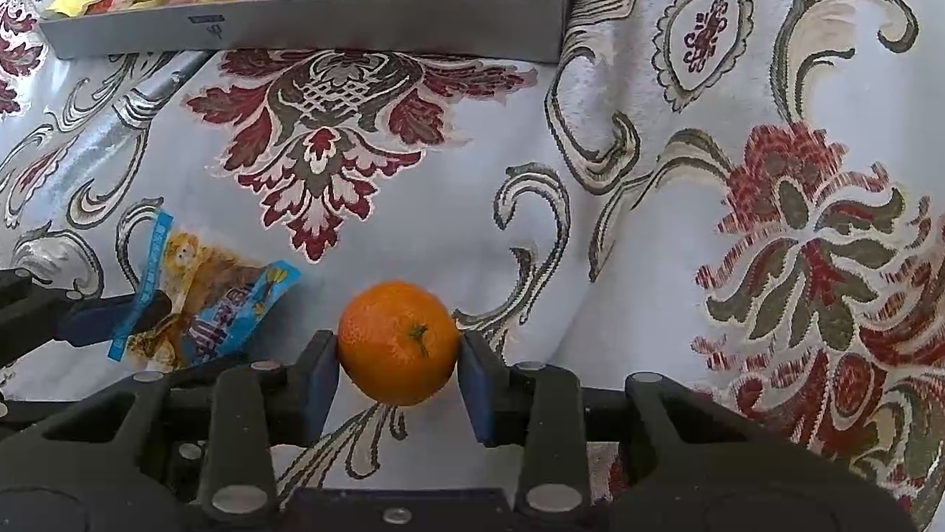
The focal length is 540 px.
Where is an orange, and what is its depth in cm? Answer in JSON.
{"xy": [397, 340], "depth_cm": 13.3}
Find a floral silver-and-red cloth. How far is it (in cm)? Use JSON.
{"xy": [728, 195], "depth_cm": 13.9}
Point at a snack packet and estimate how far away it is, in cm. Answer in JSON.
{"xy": [218, 292], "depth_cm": 21.4}
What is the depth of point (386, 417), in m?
0.182
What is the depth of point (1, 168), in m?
0.313
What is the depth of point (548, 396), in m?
0.086
